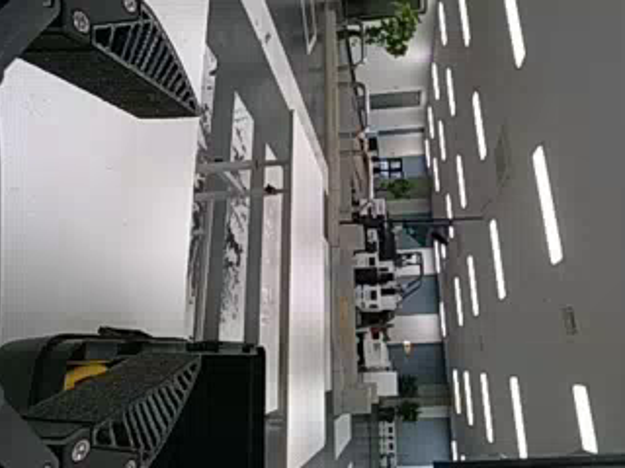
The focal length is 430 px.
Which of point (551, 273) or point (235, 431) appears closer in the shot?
point (235, 431)

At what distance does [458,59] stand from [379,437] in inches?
337.89

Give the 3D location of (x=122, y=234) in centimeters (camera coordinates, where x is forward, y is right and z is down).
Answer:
(54.0, -23.0, 0.1)

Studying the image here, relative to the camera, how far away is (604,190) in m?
3.09

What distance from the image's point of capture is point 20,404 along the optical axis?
23.2 cm

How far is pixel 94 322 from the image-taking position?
482 millimetres

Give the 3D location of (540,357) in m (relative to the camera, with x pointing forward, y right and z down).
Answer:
(4.719, 2.665, 1.458)

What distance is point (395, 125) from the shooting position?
8222mm

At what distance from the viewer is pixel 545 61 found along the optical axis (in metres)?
4.06

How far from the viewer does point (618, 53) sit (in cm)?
279.3

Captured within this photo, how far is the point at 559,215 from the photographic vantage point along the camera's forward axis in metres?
3.96

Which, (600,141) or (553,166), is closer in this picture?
(600,141)

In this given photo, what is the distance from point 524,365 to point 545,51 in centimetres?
379.9

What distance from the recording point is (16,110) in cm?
40.7

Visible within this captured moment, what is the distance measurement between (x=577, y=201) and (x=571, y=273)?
703 millimetres

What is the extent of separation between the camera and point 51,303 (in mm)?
428

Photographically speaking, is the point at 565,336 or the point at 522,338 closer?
the point at 565,336

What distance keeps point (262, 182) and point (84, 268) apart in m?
3.13

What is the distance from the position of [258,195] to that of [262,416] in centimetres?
148.8

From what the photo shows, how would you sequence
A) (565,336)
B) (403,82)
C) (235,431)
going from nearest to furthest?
1. (235,431)
2. (565,336)
3. (403,82)

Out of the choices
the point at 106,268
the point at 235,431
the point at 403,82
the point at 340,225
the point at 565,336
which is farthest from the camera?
the point at 403,82

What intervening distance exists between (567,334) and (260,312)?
2.99 m

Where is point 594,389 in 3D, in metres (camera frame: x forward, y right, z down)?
(3.426, 2.437, 1.348)
